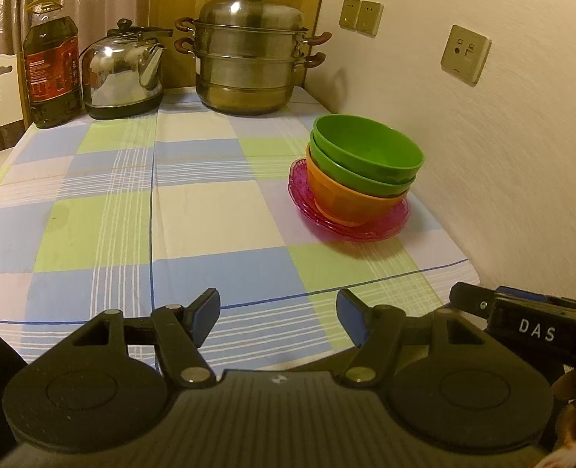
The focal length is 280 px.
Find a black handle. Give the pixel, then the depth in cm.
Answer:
[148,32], 49.2 cm

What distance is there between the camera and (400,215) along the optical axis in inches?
15.19

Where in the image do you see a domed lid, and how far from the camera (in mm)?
[250, 15], 473 mm

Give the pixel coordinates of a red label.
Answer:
(52, 73)

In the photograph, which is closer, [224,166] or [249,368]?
[249,368]

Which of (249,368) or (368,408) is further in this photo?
(249,368)

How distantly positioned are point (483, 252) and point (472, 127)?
20.7 cm

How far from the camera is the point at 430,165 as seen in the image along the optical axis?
477 millimetres

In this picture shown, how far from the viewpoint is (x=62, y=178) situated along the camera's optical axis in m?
0.389

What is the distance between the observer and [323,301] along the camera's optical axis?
1.065 feet

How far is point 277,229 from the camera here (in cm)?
39.4

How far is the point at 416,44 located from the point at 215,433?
24.61 inches

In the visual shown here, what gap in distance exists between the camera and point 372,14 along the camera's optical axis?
49.9cm

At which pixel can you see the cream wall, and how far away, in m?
[512,175], 0.315 m

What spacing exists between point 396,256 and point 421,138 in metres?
0.258

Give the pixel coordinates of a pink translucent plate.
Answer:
(387, 223)

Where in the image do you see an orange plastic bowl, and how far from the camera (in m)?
(346, 201), 0.331 m

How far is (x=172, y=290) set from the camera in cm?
30.1

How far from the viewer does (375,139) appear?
386 mm

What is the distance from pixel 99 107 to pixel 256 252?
1.849ft

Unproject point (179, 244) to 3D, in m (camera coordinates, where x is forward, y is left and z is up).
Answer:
(0.348, 0.141, -0.014)

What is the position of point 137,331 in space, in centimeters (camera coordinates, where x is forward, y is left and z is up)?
(8.4, 5.1, -3.4)

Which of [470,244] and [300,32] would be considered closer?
[470,244]
